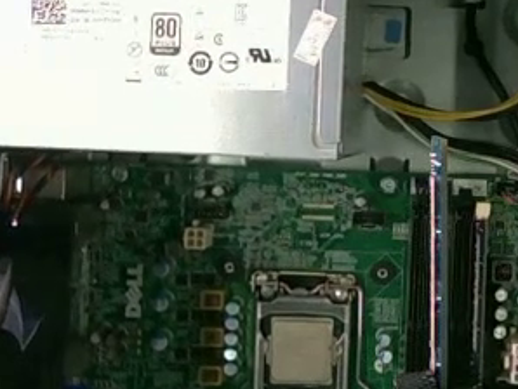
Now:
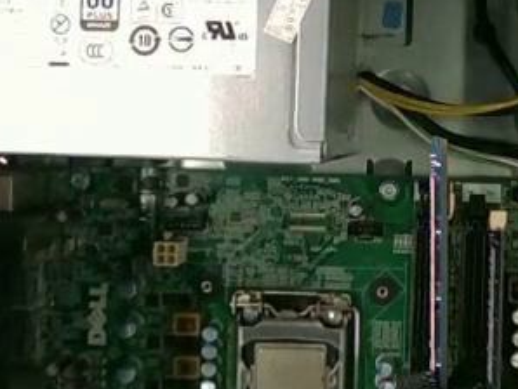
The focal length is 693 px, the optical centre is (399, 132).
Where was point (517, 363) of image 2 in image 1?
[498, 335]
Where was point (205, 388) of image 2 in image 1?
[228, 355]
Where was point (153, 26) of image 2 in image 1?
[207, 52]
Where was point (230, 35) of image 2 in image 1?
[267, 59]
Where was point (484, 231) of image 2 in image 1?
[471, 221]
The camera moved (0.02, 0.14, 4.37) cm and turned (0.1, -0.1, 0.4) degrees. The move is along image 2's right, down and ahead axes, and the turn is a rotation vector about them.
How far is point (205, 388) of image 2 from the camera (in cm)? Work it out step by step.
Match in image 1: (228, 355)
Lens distortion: small
With the camera's turn undone = (228, 355) rotated by (-0.1, 0.1, -0.4) degrees = (231, 357)
Disparity in y = 357 - 388 = -31 px
Pixels from centre = 357 - 132 = 225 px
Depth = (focal length · move down - pixels from centre · move ahead) / disparity = (693 · 0.14 - 225 · 4.37) / (-31) = (97.02 - 983.25) / (-31) = -886.23 / (-31) = 28.6 cm
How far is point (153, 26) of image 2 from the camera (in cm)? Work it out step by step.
Match in image 1: (207, 52)
Lens distortion: small
With the camera's turn undone = (207, 52) rotated by (-0.1, 0.1, -0.4) degrees = (208, 55)
Disparity in x = 208 - 153 = 55 px
Pixels from centre = 208 - 399 = -191 px
Depth = (focal length · move right - pixels from centre · move ahead) / disparity = (693 · 0.02 - (-191) · 4.37) / 55 = (13.86 - (-834.67)) / 55 = 848.53 / 55 = 15.4 cm
